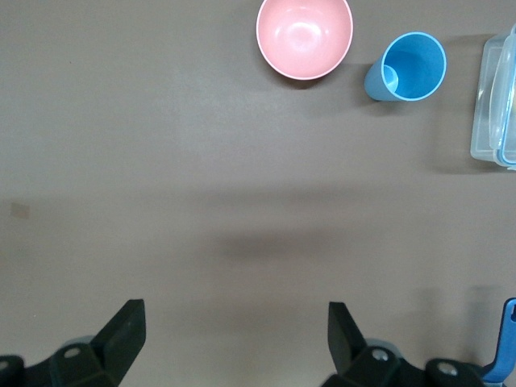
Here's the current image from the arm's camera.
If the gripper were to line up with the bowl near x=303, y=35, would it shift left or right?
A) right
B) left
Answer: A
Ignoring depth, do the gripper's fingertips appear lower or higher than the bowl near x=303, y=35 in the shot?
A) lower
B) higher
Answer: A
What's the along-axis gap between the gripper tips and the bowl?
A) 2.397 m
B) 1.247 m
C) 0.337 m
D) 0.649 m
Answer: C
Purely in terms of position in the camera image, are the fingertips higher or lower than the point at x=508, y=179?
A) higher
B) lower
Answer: B
